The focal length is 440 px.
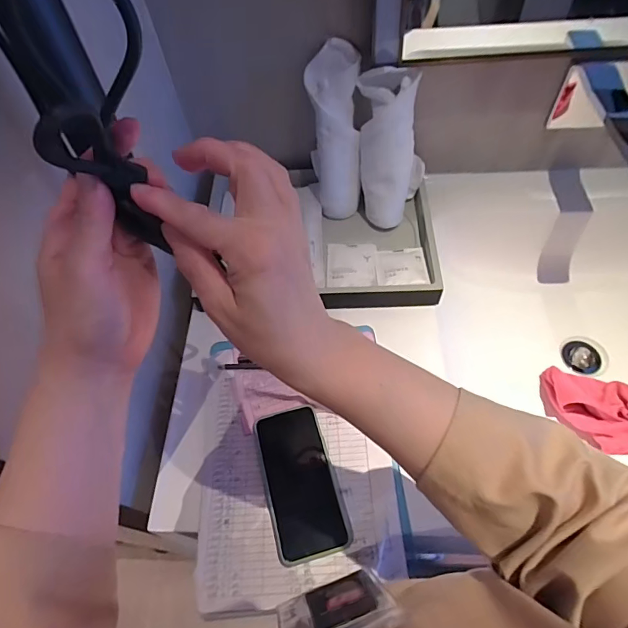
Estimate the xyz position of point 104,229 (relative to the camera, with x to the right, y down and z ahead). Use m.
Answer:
(-0.111, -0.045, 0.233)

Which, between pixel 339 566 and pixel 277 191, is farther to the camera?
pixel 339 566

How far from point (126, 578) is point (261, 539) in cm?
90.8

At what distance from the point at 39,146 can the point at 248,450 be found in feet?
1.336

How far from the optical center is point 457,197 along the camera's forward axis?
83.5 cm

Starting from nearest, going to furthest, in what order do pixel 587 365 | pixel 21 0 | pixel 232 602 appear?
pixel 21 0
pixel 232 602
pixel 587 365

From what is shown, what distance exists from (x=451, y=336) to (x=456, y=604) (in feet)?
2.332

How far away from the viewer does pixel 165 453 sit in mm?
532

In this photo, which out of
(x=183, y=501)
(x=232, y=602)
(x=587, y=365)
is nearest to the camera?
(x=232, y=602)

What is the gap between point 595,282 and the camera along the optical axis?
1.067 m

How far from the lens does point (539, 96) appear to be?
61.9 centimetres

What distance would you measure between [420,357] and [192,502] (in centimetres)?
35.2

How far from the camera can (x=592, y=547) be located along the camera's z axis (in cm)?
22.8

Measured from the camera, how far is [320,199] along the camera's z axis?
2.310 ft

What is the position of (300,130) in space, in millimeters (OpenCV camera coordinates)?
(-21, -289, 698)

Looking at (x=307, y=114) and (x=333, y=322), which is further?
(x=307, y=114)

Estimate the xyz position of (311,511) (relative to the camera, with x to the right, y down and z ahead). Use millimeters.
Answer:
(-2, 214, 478)

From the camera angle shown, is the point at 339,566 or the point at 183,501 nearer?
the point at 339,566

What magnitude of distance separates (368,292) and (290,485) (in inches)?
11.18

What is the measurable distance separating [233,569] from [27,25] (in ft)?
1.587

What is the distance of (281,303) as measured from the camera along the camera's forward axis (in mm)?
230

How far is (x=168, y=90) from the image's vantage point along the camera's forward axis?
2.023ft

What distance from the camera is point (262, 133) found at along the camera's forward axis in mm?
698
